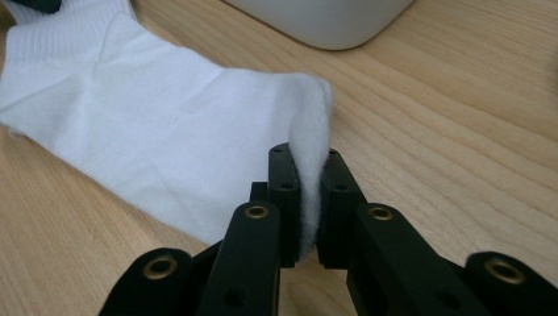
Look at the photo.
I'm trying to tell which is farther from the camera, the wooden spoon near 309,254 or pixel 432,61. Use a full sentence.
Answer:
I can't answer that: there isn't a wooden spoon in the photo.
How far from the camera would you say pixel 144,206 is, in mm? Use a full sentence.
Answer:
In this image, the depth of pixel 144,206 is roughly 109 mm.
